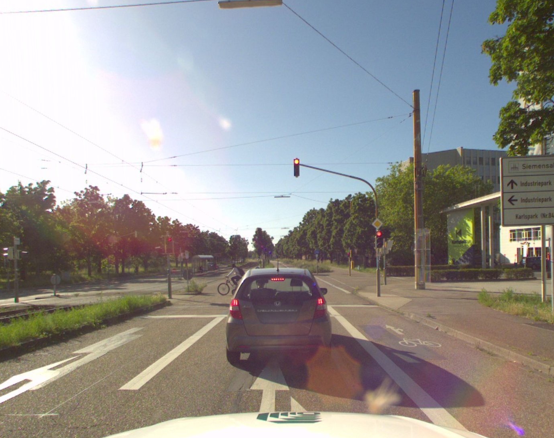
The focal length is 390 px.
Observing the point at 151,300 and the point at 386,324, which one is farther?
the point at 151,300

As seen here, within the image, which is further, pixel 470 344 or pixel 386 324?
pixel 386 324

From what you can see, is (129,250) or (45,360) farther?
(129,250)

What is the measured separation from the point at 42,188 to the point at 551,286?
5033cm

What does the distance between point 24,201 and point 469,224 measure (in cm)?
5115

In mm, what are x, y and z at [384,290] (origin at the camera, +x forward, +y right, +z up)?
(21829, 6167, -4102)

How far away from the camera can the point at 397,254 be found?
51.5 metres

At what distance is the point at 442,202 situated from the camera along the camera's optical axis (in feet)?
171

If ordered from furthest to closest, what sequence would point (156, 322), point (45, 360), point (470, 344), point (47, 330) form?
point (156, 322), point (47, 330), point (470, 344), point (45, 360)

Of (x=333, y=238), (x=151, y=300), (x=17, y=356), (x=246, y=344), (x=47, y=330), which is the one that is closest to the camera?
(x=246, y=344)

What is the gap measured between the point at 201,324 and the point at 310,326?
5.36 m

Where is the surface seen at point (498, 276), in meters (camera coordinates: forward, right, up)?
(31.23, 18.25, -4.74)

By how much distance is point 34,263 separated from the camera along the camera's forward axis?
5286 cm

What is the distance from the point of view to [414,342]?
738cm

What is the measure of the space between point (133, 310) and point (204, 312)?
91.2 inches

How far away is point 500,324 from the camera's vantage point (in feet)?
28.7

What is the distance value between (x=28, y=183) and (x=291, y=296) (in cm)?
4618

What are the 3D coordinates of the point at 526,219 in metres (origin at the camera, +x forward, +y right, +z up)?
(10.06, 6.53, -0.04)

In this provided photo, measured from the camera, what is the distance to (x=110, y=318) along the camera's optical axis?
35.3 ft

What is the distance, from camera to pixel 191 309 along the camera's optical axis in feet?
45.8

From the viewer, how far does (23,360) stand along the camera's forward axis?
6.49 metres

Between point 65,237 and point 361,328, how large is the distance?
47.1 metres

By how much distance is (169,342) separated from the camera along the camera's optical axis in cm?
781
